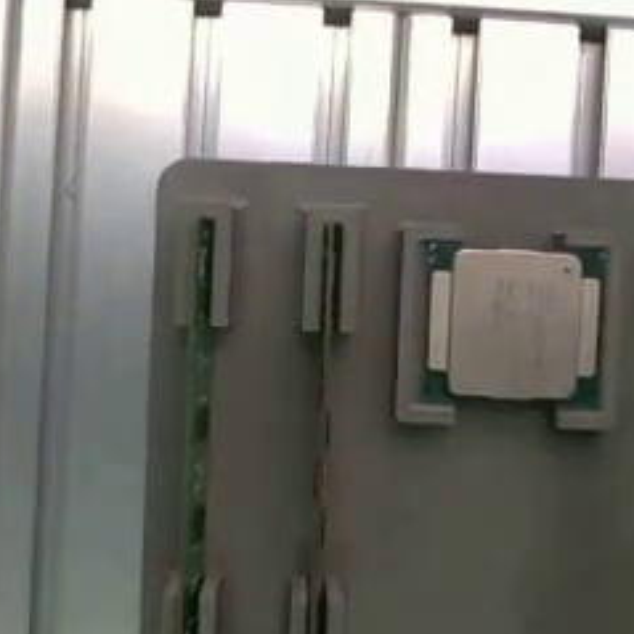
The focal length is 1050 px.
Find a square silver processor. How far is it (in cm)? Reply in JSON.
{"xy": [515, 301], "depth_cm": 30.2}
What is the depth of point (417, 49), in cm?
32.4
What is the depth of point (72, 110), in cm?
32.3
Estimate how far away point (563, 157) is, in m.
0.323
